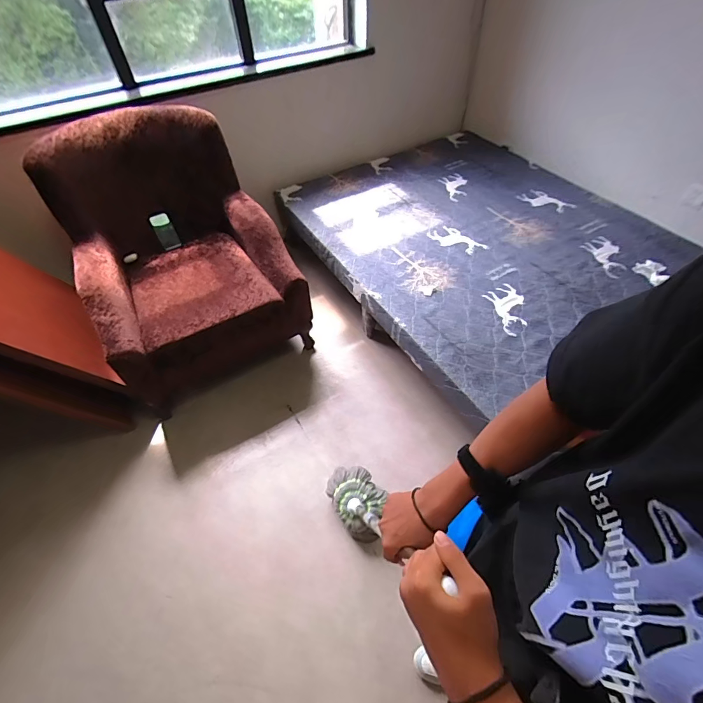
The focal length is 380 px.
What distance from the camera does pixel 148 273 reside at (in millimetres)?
1679

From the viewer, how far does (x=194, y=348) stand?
5.377 feet

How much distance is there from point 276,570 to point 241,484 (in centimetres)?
35.1

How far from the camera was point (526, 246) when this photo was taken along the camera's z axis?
1911 millimetres

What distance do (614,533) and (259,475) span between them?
1404 mm

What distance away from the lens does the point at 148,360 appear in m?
1.580

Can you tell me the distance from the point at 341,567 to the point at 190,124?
1.838 m

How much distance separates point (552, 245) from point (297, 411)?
1.492 m

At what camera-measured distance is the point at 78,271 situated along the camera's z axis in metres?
1.425

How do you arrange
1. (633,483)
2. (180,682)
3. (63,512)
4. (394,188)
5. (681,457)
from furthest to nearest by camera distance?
(394,188), (63,512), (180,682), (633,483), (681,457)

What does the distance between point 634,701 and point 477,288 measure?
1.591m

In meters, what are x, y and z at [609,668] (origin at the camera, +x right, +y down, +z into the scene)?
(0.179, 0.219, 0.264)

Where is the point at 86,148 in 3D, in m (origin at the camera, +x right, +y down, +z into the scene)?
(-1.068, -0.819, 1.538)

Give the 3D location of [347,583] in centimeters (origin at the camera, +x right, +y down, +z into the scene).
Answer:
(-1.2, 78.4, 128.7)

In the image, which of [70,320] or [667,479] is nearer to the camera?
[667,479]

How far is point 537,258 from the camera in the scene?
182.3 cm

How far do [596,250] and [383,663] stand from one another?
6.405ft

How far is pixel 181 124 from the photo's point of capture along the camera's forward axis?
1601 millimetres

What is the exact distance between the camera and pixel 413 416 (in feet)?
5.599

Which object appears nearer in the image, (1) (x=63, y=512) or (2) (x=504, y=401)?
(2) (x=504, y=401)

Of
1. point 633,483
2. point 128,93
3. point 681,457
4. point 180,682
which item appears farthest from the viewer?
point 128,93

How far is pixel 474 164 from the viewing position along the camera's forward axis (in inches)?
95.28

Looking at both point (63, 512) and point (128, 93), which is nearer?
point (63, 512)
